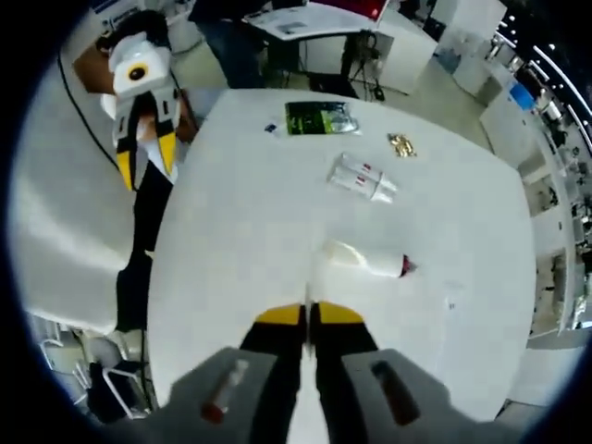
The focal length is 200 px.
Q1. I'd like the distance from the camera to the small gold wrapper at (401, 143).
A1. 391 millimetres

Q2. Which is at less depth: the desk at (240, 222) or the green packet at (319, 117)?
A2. The desk

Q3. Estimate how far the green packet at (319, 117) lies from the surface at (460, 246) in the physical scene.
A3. 422 millimetres

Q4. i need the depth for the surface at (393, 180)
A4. 356 millimetres

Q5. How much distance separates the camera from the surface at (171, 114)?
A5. 165 millimetres

